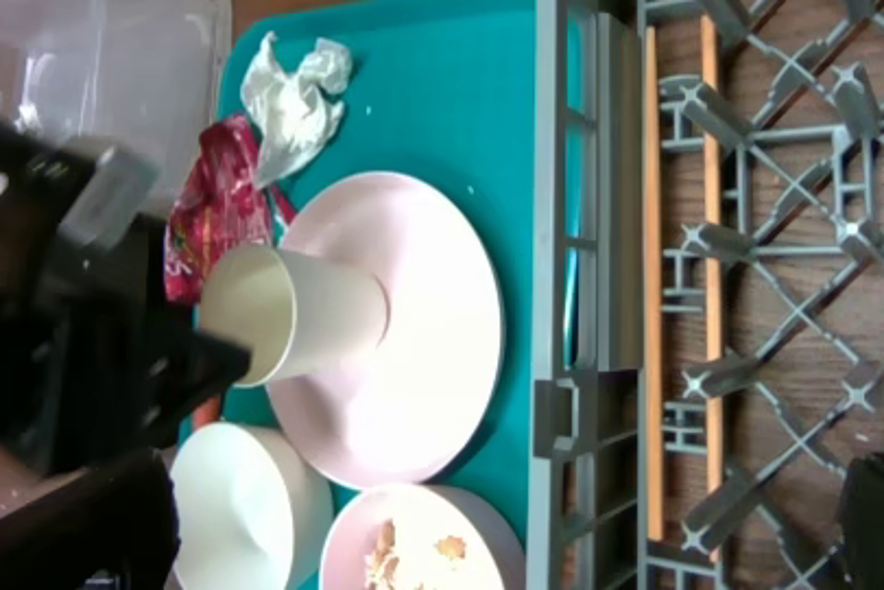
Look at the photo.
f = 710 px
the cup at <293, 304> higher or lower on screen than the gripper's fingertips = higher
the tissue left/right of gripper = left
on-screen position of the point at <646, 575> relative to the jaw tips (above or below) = below
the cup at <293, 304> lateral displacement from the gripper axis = left by 11.3cm
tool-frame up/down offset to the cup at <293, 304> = down by 11.6cm
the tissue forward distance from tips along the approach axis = 37.5cm
